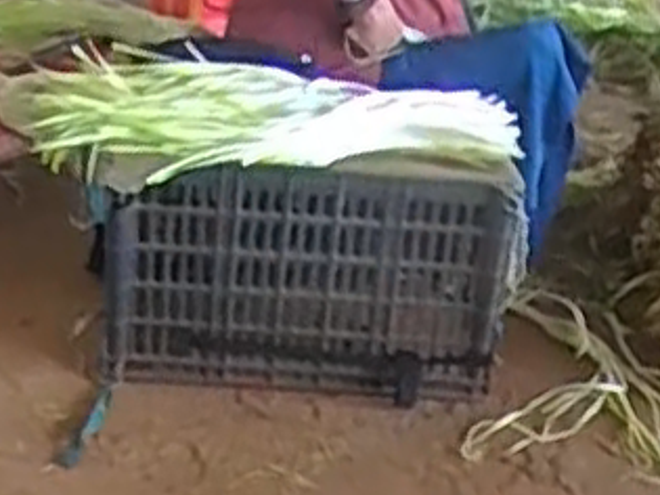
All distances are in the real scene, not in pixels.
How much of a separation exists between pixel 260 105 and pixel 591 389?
0.573 m

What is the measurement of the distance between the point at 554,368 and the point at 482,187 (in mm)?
292

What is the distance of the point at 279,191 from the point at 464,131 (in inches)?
9.88

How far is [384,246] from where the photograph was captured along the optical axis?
5.362ft

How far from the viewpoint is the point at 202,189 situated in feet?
5.165

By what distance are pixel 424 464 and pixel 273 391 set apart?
0.769 feet

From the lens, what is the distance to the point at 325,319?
5.385 feet

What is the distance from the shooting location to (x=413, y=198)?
5.350 feet

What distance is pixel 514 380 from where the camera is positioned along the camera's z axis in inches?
67.07

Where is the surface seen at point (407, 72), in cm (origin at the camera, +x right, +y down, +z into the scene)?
(11.2, -25.3, 189.1)

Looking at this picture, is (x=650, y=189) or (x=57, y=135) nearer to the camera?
(x=57, y=135)

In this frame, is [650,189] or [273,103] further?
[650,189]

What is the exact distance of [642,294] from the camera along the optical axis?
192.6cm

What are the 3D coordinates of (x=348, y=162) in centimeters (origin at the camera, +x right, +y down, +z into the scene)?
(2.4, -10.7, 163.5)

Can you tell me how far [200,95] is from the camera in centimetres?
159.8

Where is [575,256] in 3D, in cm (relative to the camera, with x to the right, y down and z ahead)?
(40.9, 1.6, 216.7)

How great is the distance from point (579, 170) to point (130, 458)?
1422 millimetres

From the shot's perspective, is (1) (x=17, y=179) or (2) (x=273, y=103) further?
(1) (x=17, y=179)

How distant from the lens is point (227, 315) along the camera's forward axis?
5.285 feet

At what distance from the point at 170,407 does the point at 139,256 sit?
19.0cm

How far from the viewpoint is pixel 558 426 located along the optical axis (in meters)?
1.635
